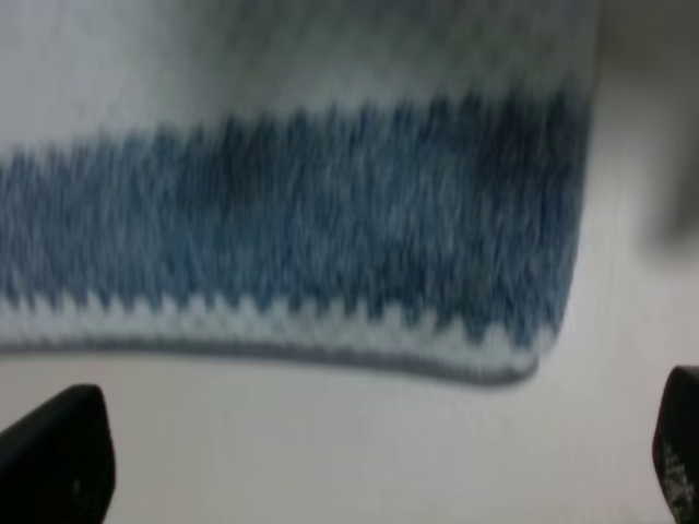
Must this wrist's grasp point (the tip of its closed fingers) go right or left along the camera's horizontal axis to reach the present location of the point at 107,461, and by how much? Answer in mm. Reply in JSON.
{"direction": "left", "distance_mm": 49}

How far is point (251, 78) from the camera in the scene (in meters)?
0.157

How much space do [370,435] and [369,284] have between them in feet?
0.184

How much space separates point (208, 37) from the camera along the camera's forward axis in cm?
15.5

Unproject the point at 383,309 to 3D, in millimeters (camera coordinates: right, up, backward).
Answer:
(7, -11, -167)

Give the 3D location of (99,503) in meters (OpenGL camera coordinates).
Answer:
(-0.046, -0.042, -0.120)

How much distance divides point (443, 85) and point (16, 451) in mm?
107

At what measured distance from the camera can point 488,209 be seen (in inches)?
5.89

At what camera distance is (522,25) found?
0.137 metres

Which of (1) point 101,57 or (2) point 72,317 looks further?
(2) point 72,317

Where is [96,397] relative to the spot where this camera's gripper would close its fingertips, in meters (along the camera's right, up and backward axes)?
(-0.049, 0.007, 0.005)

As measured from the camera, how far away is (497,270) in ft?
0.504

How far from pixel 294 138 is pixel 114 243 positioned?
0.202 feet

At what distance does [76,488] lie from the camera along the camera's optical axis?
110mm

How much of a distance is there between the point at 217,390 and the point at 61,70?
99 millimetres

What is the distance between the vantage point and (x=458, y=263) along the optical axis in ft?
0.512

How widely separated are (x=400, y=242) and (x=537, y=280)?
0.032 metres

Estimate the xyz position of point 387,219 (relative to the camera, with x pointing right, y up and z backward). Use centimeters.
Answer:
(0.8, 1.1, -15.7)

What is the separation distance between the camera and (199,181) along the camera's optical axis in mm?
169

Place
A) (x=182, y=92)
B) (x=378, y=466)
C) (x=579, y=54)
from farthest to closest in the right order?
(x=378, y=466) → (x=182, y=92) → (x=579, y=54)

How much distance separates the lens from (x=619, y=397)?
0.170 m

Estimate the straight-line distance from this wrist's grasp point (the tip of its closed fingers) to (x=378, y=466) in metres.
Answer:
0.082

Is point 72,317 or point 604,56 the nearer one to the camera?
point 604,56

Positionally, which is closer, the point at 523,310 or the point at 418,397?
the point at 523,310

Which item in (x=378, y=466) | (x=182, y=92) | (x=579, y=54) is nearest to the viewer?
(x=579, y=54)

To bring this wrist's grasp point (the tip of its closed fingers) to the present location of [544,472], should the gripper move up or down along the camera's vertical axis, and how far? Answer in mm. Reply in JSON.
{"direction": "down", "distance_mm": 27}

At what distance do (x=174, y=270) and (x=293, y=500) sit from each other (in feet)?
0.288
